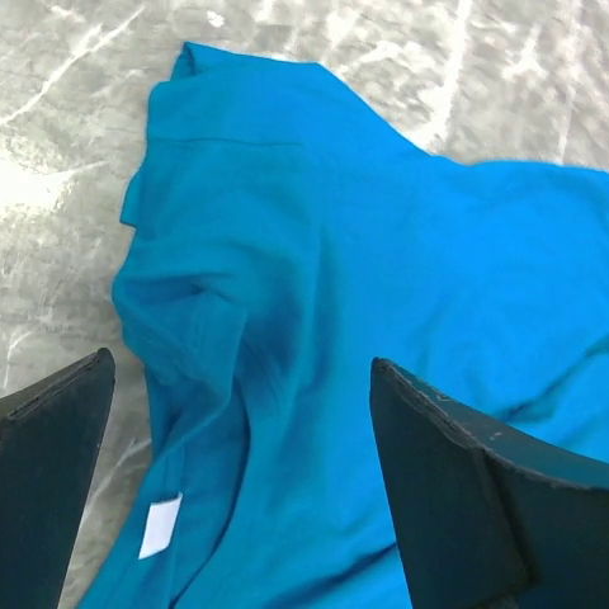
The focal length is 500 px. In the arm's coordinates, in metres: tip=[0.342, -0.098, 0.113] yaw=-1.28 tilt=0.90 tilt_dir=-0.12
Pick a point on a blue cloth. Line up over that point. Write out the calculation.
Blue cloth: at (307, 246)
Going straight down, the gripper lands at: (182, 340)
Gap right in the picture: about 0.064 m
Gap up in the picture: about 0.040 m
Picture right, in the arm's axes = (cos(yaw), sin(yaw)) = (cos(-1.28), sin(-1.28)) = (0.287, -0.958)
Picture up, in the arm's axes = (-sin(yaw), cos(yaw)) = (0.958, 0.287)
Move = gap right * picture right + gap up * picture up = 0.064 * (0.287, -0.958) + 0.040 * (0.958, 0.287) = (0.057, -0.050) m
Target = tip + move = (0.342, -0.098) + (0.057, -0.050) = (0.399, -0.148) m
Distance to move = sqrt(0.057^2 + (-0.050)^2) = 0.076 m
Lined up to begin with (within 0.02 m)? 0.076 >= 0.02, so no
